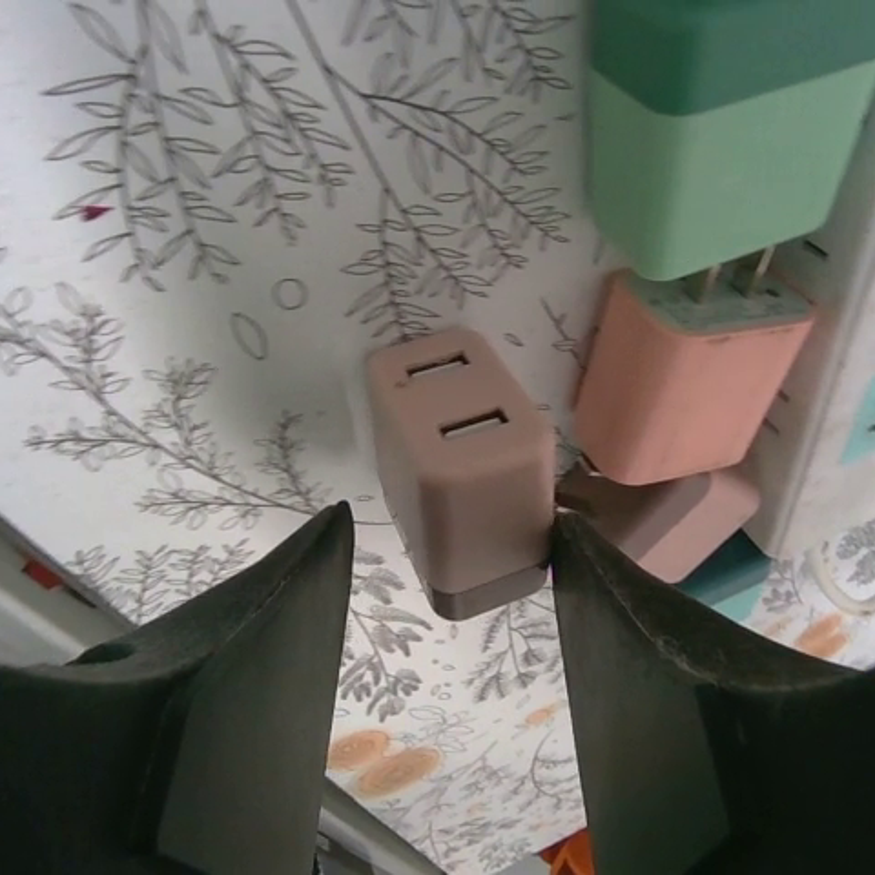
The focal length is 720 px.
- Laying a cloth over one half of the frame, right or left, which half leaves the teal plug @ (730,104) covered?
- Right.
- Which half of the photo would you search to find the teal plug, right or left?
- Right.
